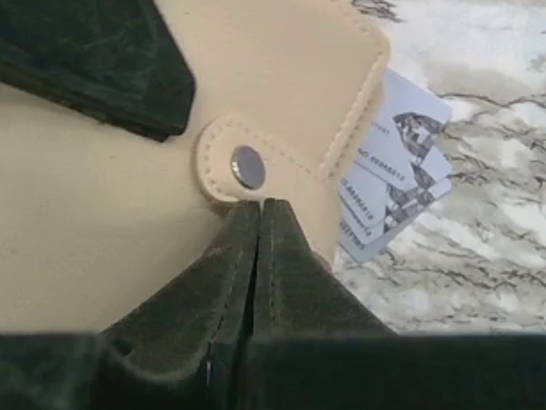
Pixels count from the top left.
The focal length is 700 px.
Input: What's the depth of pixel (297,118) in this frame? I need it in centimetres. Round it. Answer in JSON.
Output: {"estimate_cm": 16}
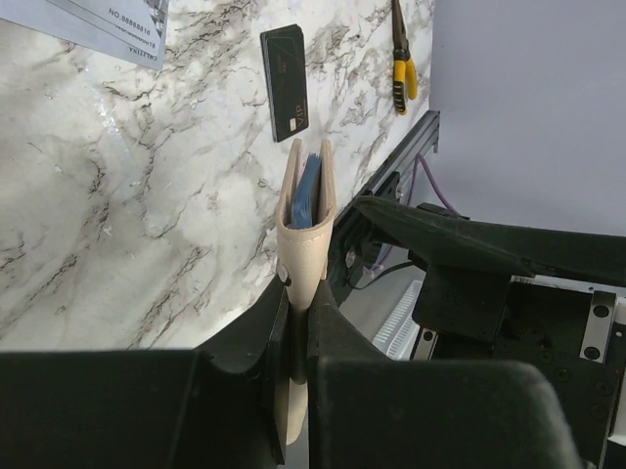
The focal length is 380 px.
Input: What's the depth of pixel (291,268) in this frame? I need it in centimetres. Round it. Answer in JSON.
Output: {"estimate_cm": 11}
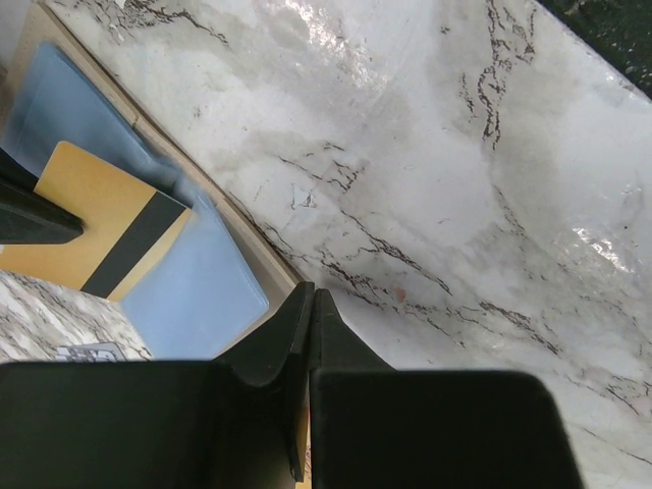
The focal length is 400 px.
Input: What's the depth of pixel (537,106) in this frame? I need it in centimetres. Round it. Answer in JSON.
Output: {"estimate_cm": 11}
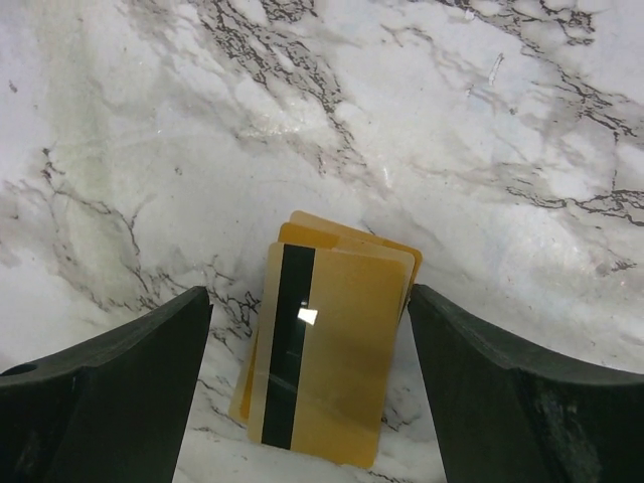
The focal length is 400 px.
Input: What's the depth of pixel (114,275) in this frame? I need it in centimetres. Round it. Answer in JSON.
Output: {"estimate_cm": 18}
